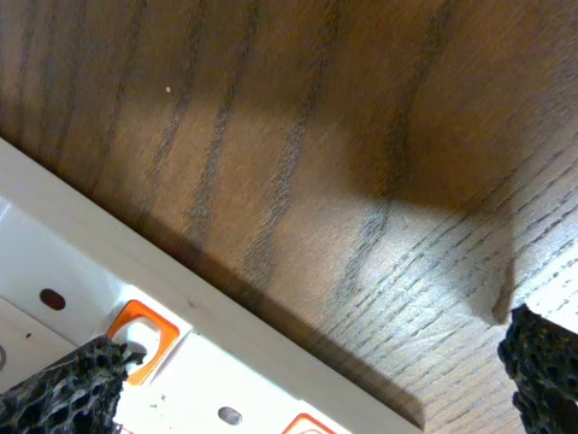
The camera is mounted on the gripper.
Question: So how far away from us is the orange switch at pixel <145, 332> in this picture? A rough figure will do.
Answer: Approx. 4 inches.

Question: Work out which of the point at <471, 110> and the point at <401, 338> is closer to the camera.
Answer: The point at <471, 110>.

